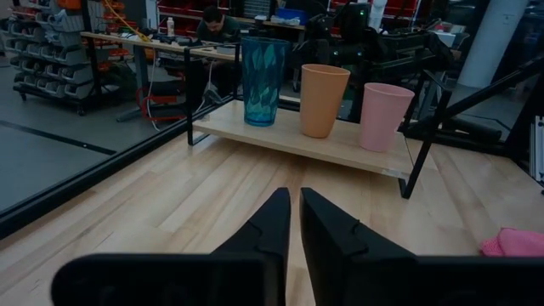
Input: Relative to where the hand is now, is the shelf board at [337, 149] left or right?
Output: It's right for the shelf board at [337, 149].
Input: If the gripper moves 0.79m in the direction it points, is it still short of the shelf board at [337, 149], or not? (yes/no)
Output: No
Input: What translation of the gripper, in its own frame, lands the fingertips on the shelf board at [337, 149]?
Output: It's 0.100m right, 0.100m down and 0.365m forward in the gripper's frame.
